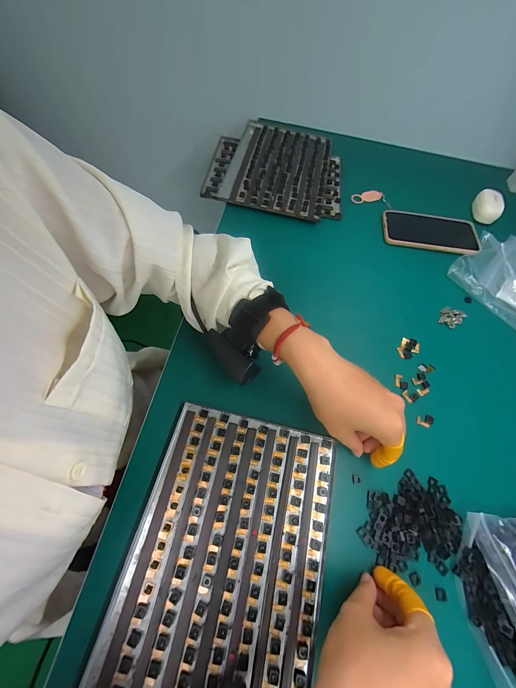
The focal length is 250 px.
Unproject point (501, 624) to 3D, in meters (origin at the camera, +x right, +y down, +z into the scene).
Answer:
(0.219, 0.253, 0.217)

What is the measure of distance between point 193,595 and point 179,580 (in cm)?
1.8

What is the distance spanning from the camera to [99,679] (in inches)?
7.92

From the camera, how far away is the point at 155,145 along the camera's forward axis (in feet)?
2.30

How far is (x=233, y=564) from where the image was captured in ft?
0.77

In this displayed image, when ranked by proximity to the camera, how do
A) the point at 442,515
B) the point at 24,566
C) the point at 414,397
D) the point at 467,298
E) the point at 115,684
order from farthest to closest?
the point at 467,298 > the point at 414,397 > the point at 442,515 > the point at 115,684 > the point at 24,566

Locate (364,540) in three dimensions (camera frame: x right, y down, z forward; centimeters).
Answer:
(10.7, 19.7, 24.8)

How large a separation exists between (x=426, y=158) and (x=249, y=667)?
2.848ft

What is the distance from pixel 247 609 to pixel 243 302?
0.28 m

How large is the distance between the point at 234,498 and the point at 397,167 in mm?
751

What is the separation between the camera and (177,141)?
2.182ft

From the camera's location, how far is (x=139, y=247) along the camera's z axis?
0.23m

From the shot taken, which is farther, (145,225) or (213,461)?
(213,461)

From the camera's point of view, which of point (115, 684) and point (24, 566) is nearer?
point (24, 566)

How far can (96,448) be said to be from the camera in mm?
210

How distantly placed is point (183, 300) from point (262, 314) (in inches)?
3.91

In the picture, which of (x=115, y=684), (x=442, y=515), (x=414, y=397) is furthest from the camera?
(x=414, y=397)

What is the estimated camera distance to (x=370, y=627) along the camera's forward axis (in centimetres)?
17.3

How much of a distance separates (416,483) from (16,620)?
0.36 m

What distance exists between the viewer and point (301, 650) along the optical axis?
21.0cm

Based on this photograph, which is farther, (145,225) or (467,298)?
(467,298)

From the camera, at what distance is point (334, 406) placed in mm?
222

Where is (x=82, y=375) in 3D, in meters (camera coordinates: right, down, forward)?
(-0.132, 0.024, 0.195)
